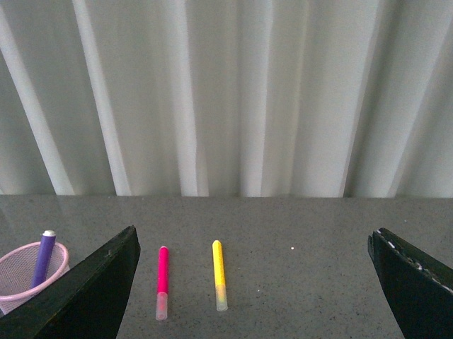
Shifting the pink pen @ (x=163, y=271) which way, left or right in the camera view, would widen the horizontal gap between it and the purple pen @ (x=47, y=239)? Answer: right
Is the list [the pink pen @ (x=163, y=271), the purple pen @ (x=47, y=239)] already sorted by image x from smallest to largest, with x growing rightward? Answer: no
